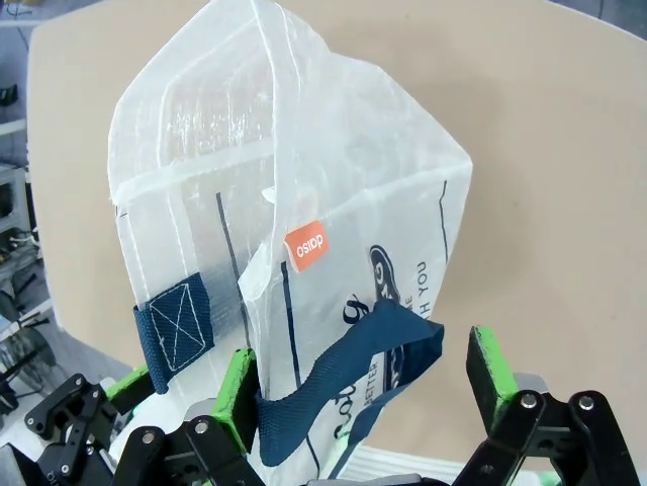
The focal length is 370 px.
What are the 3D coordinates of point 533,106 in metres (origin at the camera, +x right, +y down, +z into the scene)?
(0.201, -0.139, 0.299)

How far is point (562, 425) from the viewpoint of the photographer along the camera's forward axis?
76mm

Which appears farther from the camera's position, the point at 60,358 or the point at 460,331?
the point at 60,358

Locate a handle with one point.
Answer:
(384, 349)

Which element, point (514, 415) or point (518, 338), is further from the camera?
point (518, 338)

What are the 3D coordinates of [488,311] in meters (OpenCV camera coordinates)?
(0.184, 0.068, 0.383)

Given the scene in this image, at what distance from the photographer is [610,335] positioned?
35.0 centimetres

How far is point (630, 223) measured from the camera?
0.303 meters

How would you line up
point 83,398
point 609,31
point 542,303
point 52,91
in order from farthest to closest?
1. point 52,91
2. point 542,303
3. point 609,31
4. point 83,398

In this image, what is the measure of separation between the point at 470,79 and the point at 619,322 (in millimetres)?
334

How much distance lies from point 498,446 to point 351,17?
365mm

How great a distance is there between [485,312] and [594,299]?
5.41 inches

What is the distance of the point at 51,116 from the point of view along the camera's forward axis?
444 mm

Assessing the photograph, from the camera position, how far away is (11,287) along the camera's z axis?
2.046 meters

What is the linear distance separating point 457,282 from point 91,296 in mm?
573

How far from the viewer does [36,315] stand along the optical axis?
1973 millimetres

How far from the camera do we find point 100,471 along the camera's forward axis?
0.503ft

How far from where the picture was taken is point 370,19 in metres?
0.309
